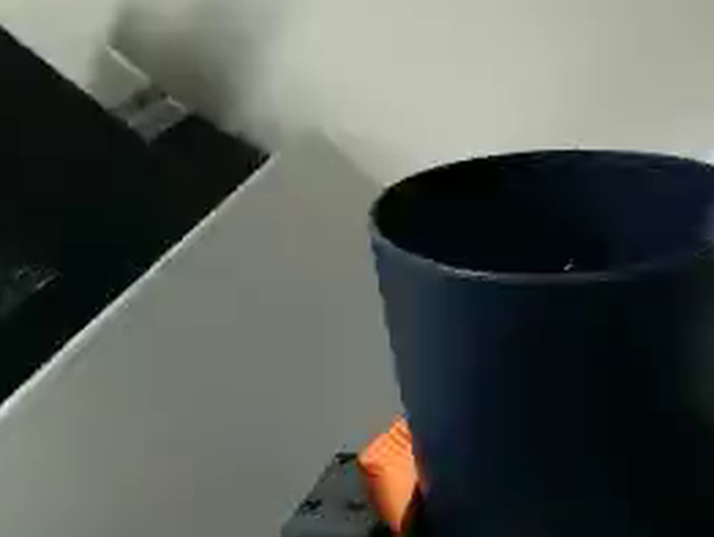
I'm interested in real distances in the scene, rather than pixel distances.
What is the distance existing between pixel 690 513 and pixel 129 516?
319 millimetres

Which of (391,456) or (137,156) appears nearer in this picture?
(391,456)

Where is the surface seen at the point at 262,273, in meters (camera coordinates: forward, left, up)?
(0.464, 0.056, -0.005)

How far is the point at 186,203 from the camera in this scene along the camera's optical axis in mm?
506

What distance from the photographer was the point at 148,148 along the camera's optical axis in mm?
520

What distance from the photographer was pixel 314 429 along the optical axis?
0.43 metres

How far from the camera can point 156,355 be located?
0.41m

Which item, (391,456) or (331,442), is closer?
(391,456)

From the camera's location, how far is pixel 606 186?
158 millimetres

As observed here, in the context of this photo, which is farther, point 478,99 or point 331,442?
point 478,99

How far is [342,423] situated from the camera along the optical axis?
1.436ft

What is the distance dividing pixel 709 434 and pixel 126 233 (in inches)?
16.59

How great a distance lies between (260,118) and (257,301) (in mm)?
256

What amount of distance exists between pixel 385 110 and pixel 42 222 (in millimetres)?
260

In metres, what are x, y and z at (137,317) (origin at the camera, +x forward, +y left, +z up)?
(0.415, 0.115, -0.029)

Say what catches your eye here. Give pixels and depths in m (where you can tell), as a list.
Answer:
- dark blue cup [570,442]
- microwave [151,418]: 0.391 m

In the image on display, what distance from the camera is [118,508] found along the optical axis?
1.194ft

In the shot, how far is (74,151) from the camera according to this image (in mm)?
490
